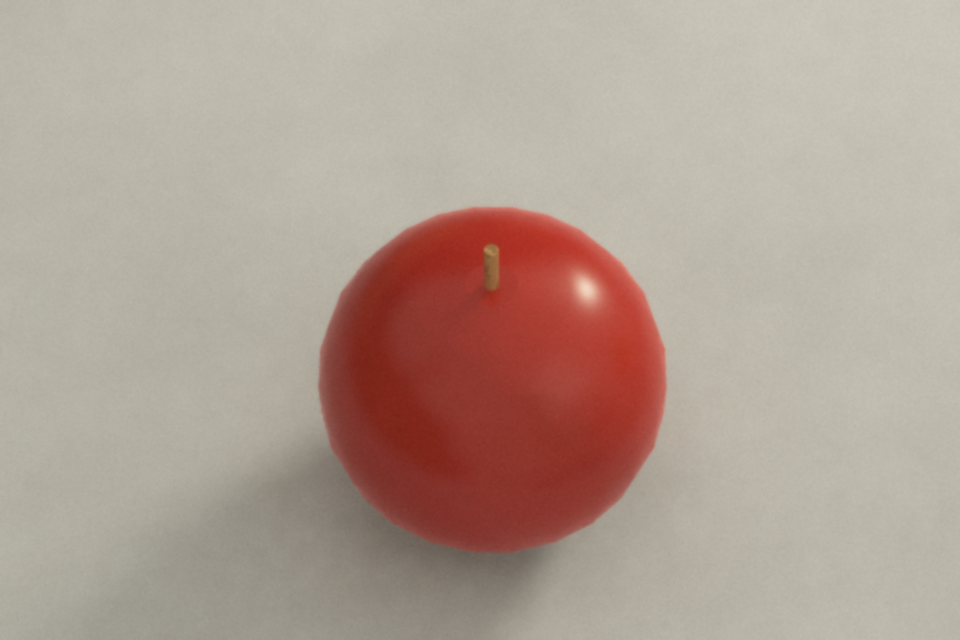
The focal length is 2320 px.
From the camera, how far is the surface at column 444, row 391 in metres? Leave out the unit.
Answer:
0.403
Can you tell if the surface at column 912, row 639 is more than 0.3 m away from the camera?
Answer:
yes
The surface at column 503, row 542 is how far from the camera in metres? Leave out the unit.
Answer:
0.420
Estimate the distance from the camera to the surface at column 399, row 39. (Unit: metres) Leave out the unit.
Answer:
0.523
Depth reading at the surface at column 19, row 135 in metres? Leave out the unit.
Answer:
0.508
As seen in the photo, which lies farther from the camera: the surface at column 652, row 619 or the surface at column 863, row 124?
Answer:
surface at column 863, row 124
Determine the distance from the surface at column 444, row 391 to the surface at column 399, row 39. (Unit: metres) Leave out the unit.
Answer:
0.143
Roughly how far is the surface at column 19, row 135 from the surface at column 912, row 639 in the actual scene in metres? Leave out the unit.
Answer:
0.220
